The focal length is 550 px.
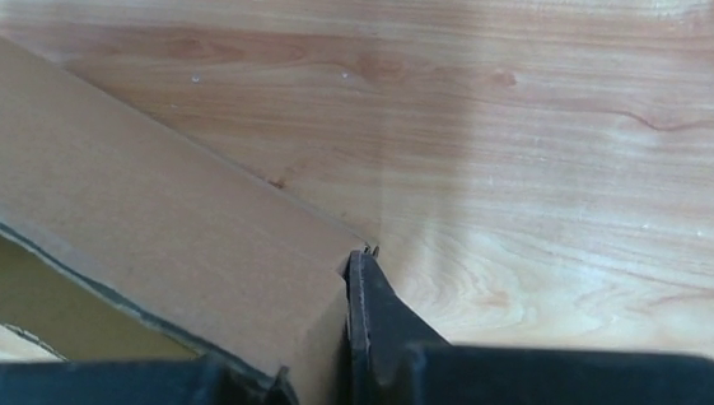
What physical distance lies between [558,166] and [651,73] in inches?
1.83

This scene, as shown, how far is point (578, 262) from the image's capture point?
0.221 m

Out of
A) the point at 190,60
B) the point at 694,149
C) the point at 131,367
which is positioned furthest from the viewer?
the point at 190,60

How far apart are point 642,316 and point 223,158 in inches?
7.37

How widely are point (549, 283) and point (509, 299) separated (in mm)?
17

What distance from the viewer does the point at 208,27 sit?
23.7cm

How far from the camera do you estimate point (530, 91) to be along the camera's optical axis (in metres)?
0.214

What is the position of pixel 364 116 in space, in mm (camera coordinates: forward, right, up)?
(229, 3, 36)

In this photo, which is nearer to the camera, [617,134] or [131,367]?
[131,367]

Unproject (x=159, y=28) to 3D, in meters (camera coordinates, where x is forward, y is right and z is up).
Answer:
(0.242, -0.089, 0.078)

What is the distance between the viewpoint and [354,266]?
13.1cm

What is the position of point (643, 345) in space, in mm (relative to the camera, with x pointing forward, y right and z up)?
(220, 114, -57)

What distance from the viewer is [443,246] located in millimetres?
231

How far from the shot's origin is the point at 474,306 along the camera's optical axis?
0.233 m

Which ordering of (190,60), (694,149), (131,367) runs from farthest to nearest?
(190,60), (694,149), (131,367)

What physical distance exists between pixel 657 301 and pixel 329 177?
0.461 feet

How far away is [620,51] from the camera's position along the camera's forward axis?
205mm

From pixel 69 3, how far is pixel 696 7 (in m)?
0.262

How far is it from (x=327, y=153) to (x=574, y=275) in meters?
0.113

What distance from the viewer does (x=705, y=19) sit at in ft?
0.646

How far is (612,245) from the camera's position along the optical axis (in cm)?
21.7

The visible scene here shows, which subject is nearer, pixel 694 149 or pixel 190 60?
pixel 694 149
